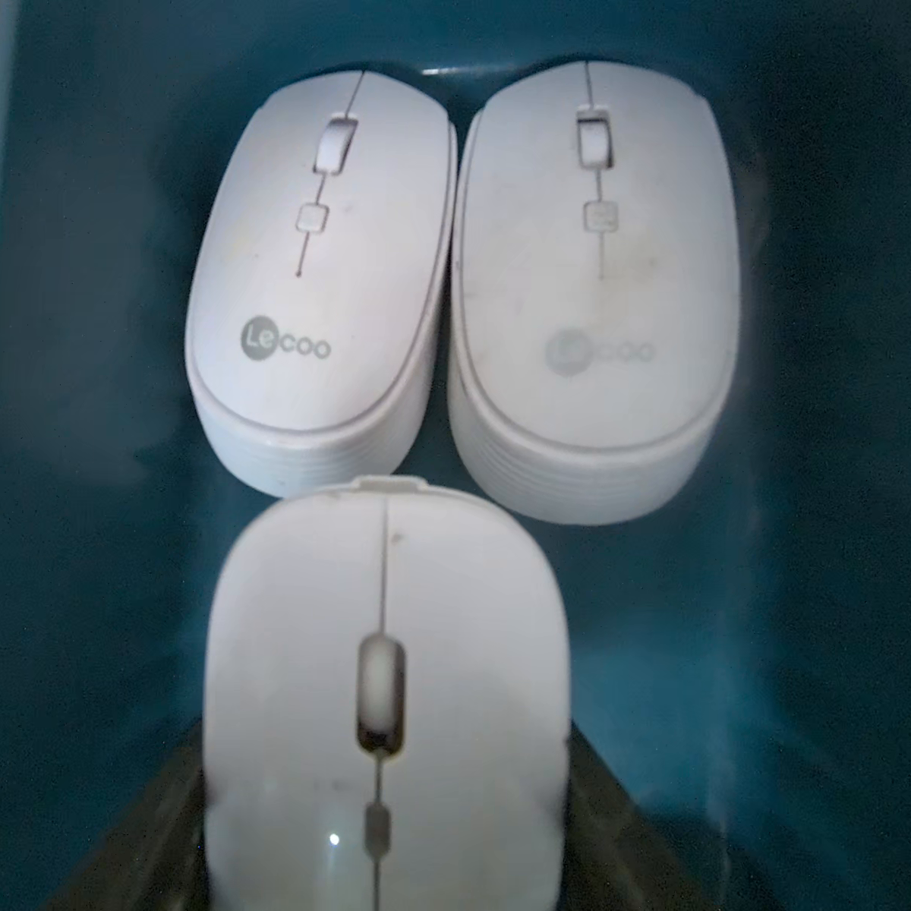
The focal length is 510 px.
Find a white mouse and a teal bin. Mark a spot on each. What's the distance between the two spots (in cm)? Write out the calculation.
White mouse: pixel (388, 659), depth ≈ 7.4 cm
Teal bin: pixel (843, 631), depth ≈ 9.9 cm
Offset in the image plane ≈ 8.8 cm
Depth offset = 9.9 − 7.4 = 2.5 cm
Straight-line distance = √(offset in the image plane² + depth offset²) = √(8.8² + 2.5²) = 9.1 cm
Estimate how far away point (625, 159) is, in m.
0.11
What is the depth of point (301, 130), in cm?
11.6
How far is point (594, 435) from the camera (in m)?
0.10
